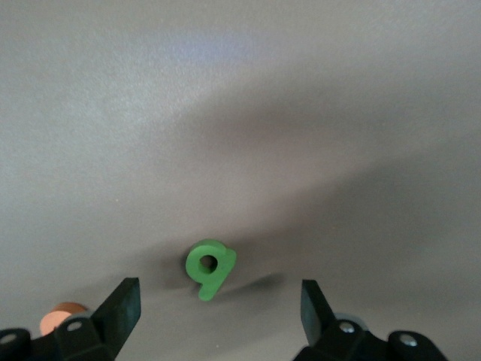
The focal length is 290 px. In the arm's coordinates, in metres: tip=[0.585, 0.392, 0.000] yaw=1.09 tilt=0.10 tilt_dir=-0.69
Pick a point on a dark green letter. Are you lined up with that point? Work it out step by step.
Dark green letter: at (209, 268)
Where the gripper would land: (223, 282)
Error right in the image ≈ -0.008 m
Error up in the image ≈ 0.011 m
Image right, in the arm's axes = (cos(yaw), sin(yaw)) = (cos(1.09), sin(1.09)) = (0.462, 0.887)
Image up, in the arm's axes = (-sin(yaw), cos(yaw)) = (-0.887, 0.462)
Move = error right × image right + error up × image up = -0.008 × (0.462, 0.887) + 0.011 × (-0.887, 0.462) = (-0.013, -0.002) m
Target = tip + move = (0.585, 0.392) + (-0.013, -0.002) = (0.572, 0.390) m
Distance to move = √((-0.013)² + (-0.002)²) = 0.013 m
Lined up (within 0.02 m)? 0.013 < 0.02, so yes
